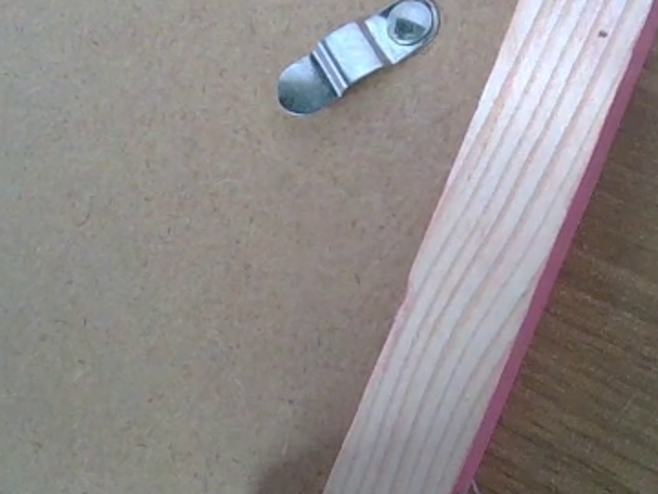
Is the metal clip at [359, 53] nearer than 4.4 cm to the camera or not?
[a] No
[b] Yes
a
Is the surface at [302, 176] nearer than 4.7 cm to the camera or not?
[a] Yes
[b] No
b
Is the surface at [130, 460] nearer than 8 cm to the camera or not?
[a] No
[b] Yes
a
Is the surface at [99, 101] nearer than 20 cm to the camera or not?
[a] Yes
[b] No
a
